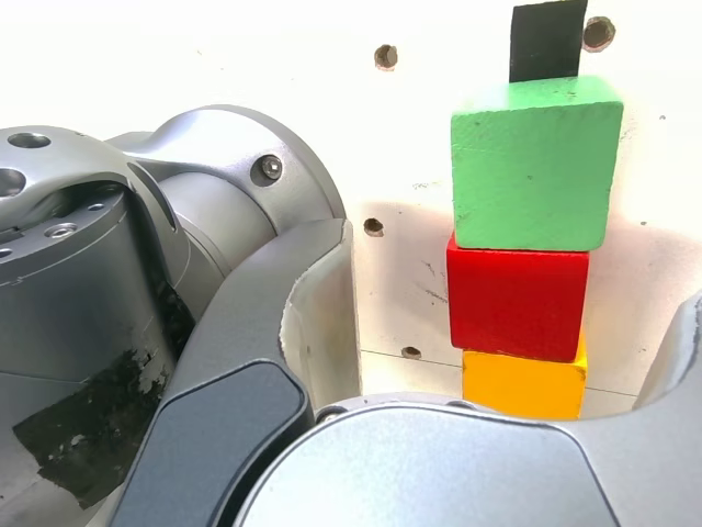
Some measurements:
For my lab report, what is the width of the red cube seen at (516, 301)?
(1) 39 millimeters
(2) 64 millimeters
(1)
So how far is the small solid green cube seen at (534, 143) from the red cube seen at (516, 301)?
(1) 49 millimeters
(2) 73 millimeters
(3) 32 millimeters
(1)
